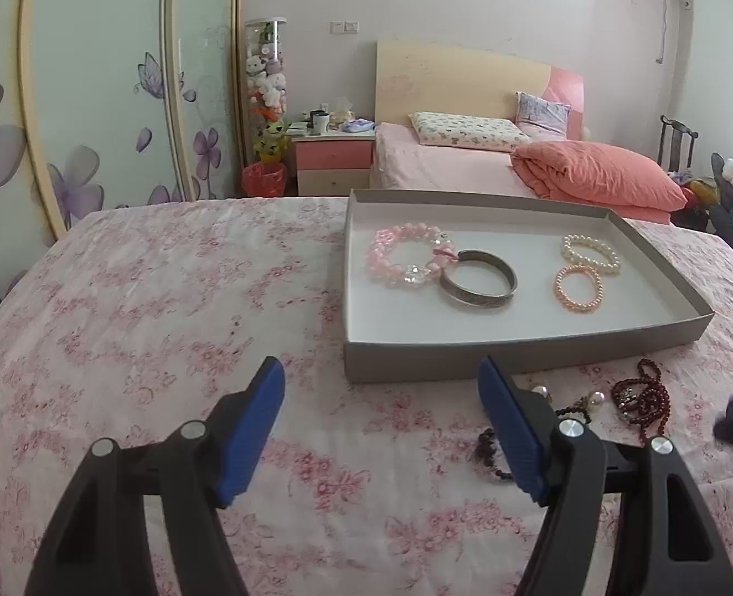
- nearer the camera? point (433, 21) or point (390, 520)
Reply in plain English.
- Point (390, 520), by the look of it.
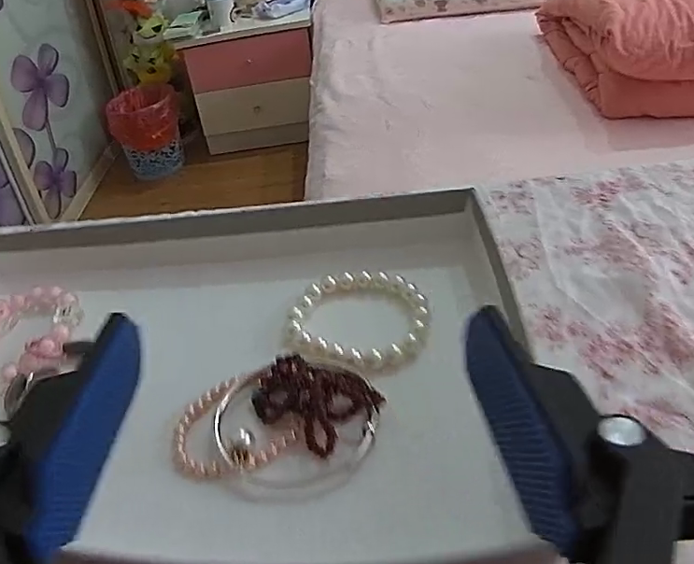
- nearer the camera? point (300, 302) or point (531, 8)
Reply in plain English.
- Point (300, 302), by the look of it.
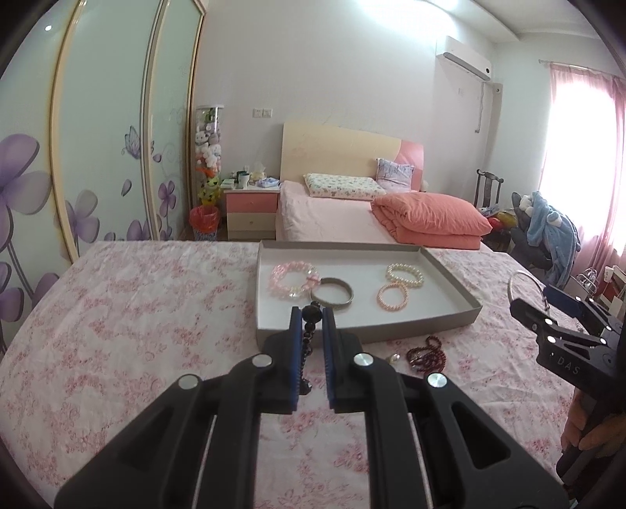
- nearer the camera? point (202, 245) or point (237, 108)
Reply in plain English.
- Point (202, 245), by the look of it.
